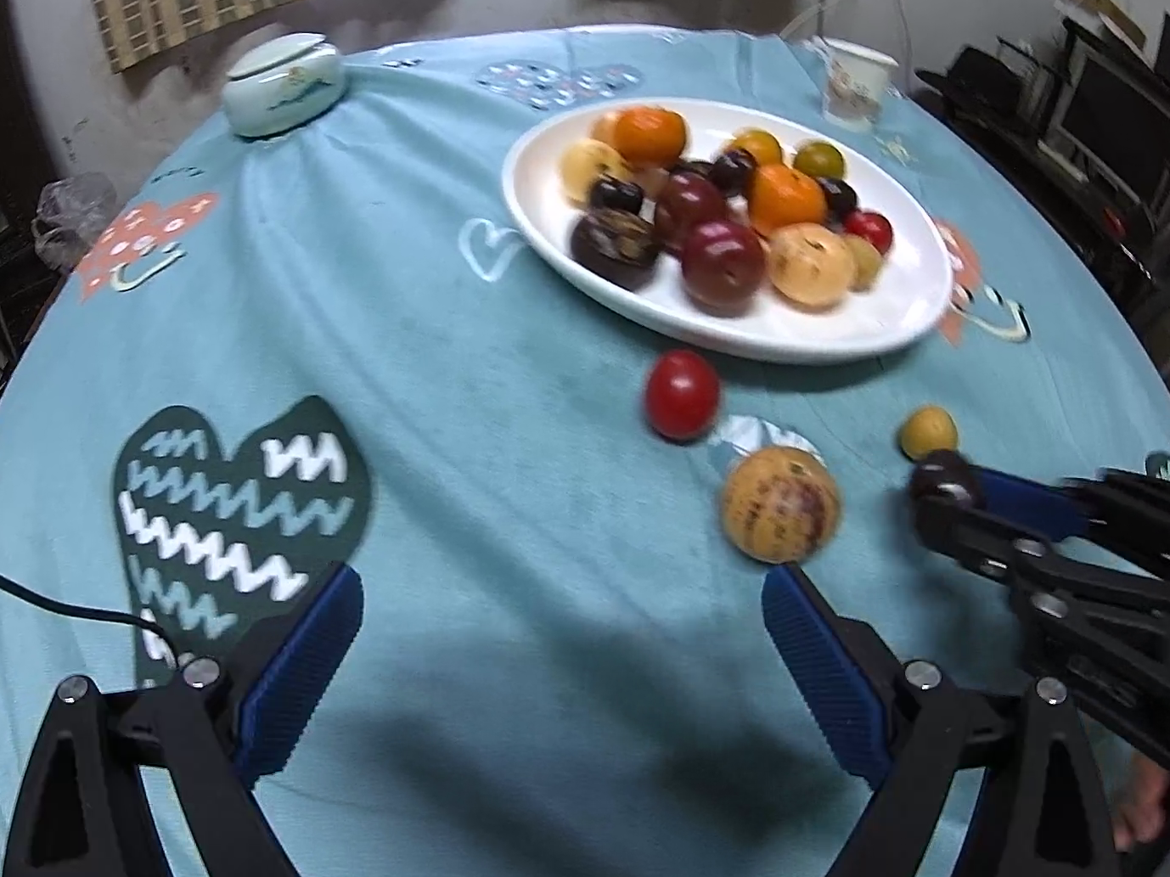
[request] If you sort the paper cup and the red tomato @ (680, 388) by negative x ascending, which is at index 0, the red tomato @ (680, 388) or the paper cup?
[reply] the paper cup
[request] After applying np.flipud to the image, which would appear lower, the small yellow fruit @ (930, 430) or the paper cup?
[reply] the paper cup
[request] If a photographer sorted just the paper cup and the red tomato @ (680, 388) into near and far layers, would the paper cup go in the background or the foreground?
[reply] the background
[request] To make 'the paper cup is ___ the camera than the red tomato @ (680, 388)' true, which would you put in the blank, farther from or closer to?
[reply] farther from
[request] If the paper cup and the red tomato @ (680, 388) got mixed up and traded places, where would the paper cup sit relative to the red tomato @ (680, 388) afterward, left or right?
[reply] left
